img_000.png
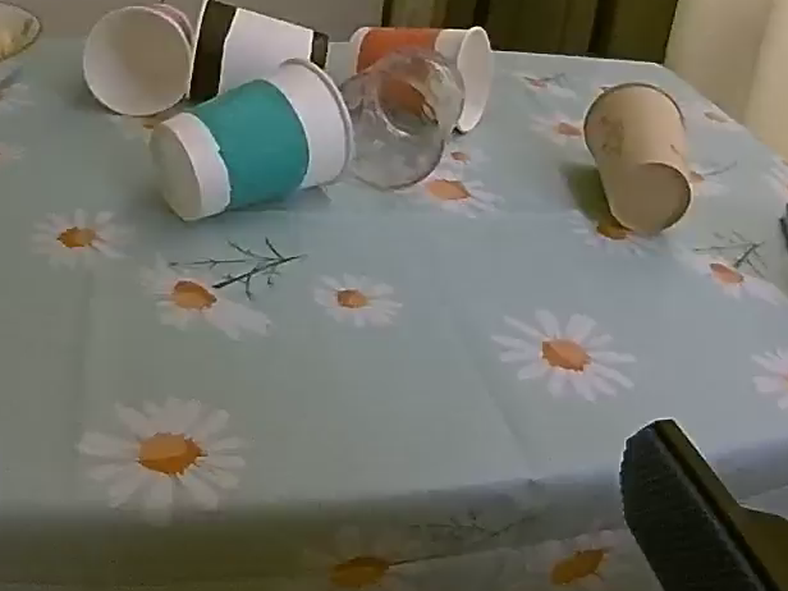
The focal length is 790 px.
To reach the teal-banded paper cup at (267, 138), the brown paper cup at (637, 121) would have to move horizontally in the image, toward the left.
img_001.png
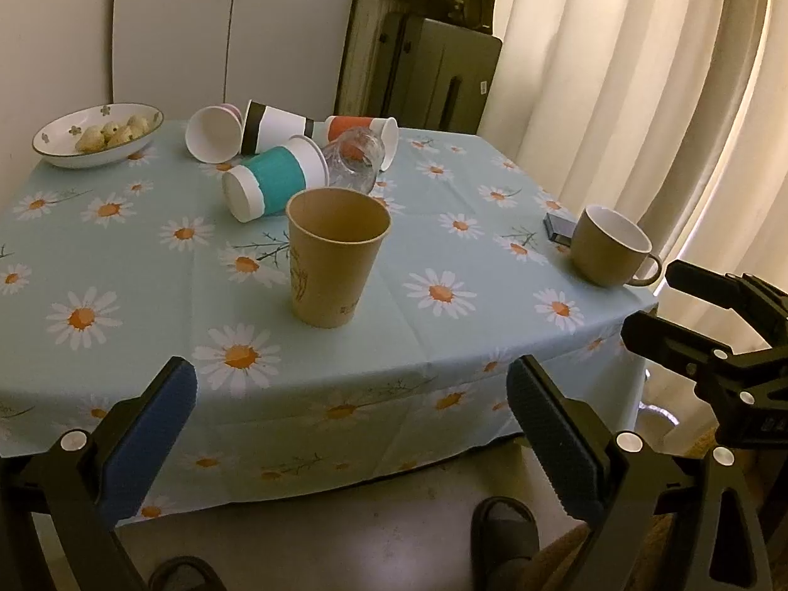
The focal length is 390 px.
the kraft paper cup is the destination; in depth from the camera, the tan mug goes closer
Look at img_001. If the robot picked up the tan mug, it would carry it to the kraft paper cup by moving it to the left in the frame.
